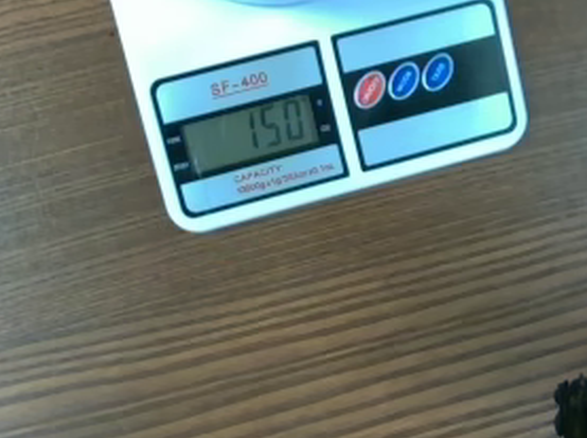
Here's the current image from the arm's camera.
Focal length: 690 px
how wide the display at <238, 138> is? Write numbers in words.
twenty-one millimetres

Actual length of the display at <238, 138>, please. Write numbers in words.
fifty millimetres

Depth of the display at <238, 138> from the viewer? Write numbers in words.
two hundred seventy-one millimetres

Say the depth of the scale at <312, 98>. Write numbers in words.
two hundred seventy-two millimetres

